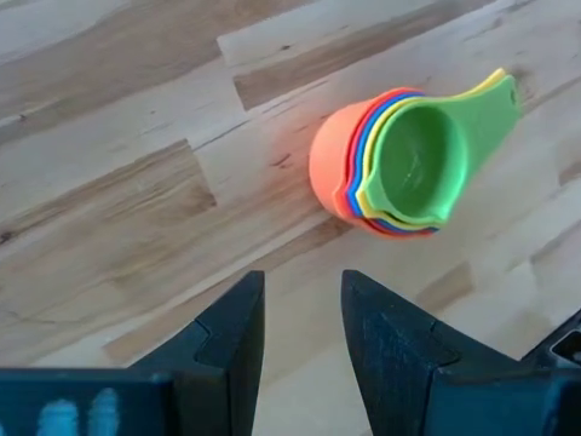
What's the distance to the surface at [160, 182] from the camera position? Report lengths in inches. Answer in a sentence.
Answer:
The surface at [160, 182] lies at roughly 8.8 inches from the camera.
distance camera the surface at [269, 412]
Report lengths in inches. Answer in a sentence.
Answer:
The distance from the camera to the surface at [269, 412] is 10.9 inches.
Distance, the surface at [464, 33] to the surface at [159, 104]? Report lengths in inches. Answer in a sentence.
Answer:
Measured point to point, the surface at [464, 33] and the surface at [159, 104] are 9.2 inches apart.
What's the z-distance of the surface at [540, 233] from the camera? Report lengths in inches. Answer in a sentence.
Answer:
Seen from the camera, the surface at [540, 233] lies at a depth of 14.7 inches.
